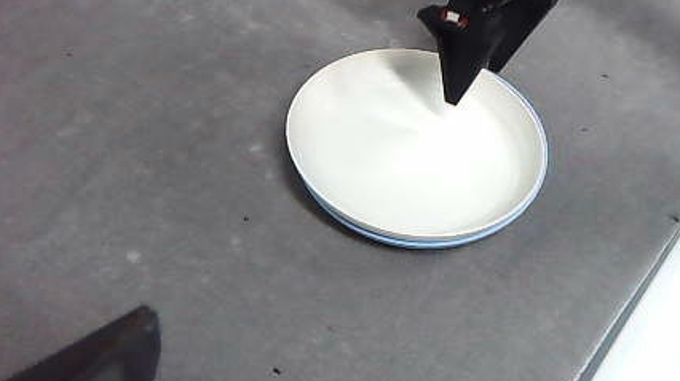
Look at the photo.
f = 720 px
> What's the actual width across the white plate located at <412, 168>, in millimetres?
201
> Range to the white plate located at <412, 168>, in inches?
22.5
